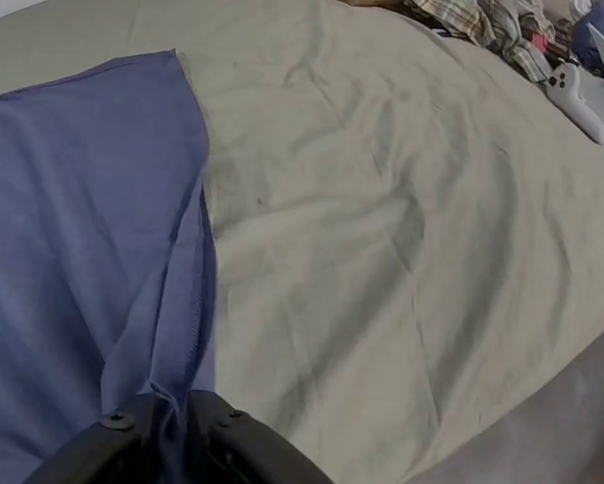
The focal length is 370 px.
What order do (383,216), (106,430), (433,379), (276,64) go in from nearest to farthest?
1. (106,430)
2. (433,379)
3. (383,216)
4. (276,64)

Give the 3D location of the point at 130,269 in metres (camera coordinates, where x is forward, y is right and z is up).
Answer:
(0.209, -0.106, -0.017)

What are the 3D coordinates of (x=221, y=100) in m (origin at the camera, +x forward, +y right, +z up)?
(0.343, -0.075, 0.142)

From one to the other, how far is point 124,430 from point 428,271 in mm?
213

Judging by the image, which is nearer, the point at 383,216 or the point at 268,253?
the point at 268,253

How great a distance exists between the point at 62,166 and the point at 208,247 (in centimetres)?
16.3

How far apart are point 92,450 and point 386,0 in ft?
2.572

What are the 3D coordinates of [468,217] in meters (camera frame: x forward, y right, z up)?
(0.278, 0.133, 0.018)

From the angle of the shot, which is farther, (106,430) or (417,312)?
(417,312)

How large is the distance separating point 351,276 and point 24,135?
1.098 feet

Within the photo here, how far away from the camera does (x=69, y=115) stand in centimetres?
30.8

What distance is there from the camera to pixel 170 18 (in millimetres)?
504

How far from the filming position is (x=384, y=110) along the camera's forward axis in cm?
35.7

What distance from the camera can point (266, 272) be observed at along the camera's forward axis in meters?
0.228

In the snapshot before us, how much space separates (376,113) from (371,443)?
0.290 m

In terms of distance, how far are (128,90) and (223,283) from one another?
262 millimetres

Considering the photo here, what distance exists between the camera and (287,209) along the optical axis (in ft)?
0.859

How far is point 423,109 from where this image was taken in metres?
0.369

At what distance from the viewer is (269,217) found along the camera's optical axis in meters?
0.255

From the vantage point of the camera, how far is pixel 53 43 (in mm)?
453

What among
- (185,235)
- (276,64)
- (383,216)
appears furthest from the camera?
(276,64)

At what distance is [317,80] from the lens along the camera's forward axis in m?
0.381

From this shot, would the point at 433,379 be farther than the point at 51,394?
Yes
